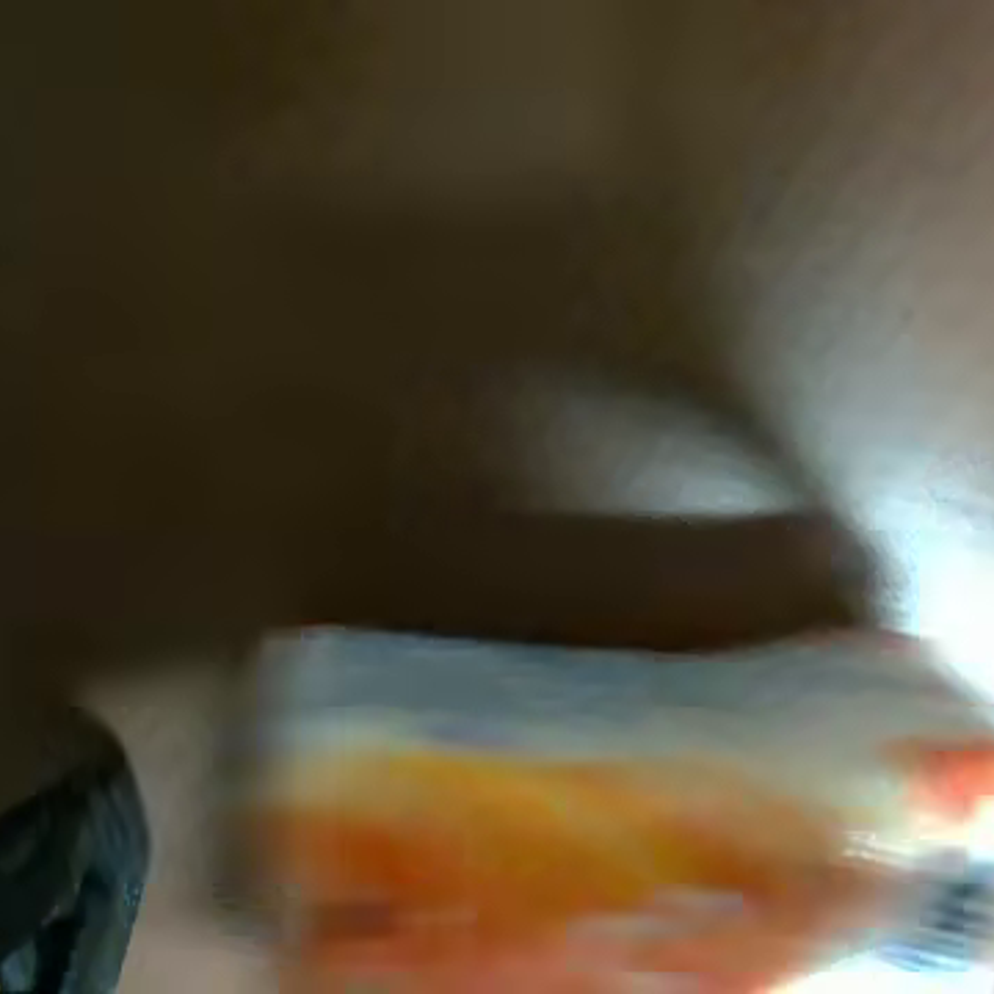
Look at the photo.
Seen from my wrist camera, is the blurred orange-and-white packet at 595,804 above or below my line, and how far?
Up: 0.4 in.

